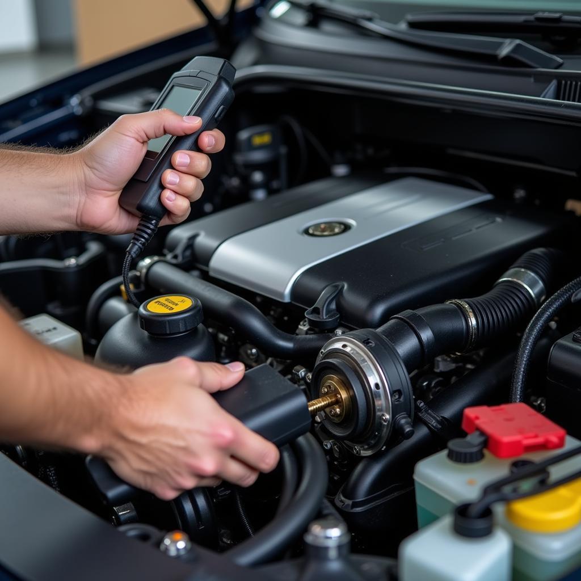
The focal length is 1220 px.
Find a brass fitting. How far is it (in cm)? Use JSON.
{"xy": [332, 399], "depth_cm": 151.6}
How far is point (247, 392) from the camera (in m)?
1.459
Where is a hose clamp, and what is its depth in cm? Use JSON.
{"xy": [526, 283], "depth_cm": 166.3}
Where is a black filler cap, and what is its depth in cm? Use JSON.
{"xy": [170, 314], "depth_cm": 158.4}
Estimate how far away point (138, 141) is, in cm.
178.0
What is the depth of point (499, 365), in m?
1.647
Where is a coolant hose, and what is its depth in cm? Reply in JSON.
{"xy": [424, 441], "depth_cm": 157.5}
